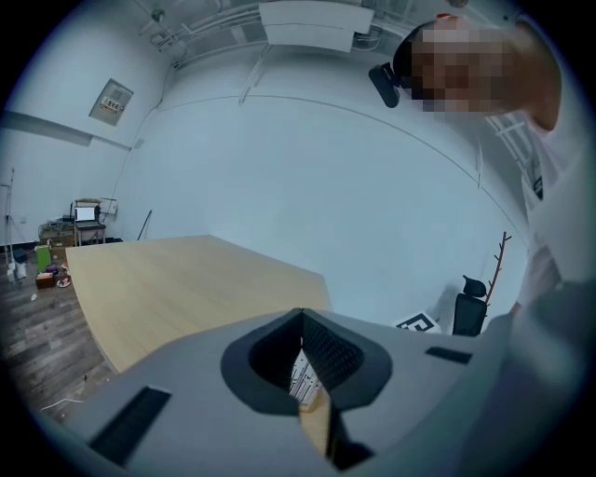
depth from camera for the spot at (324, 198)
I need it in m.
about 0.984 m
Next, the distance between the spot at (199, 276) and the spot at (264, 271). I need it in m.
about 0.343 m
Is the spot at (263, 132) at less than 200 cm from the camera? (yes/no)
yes
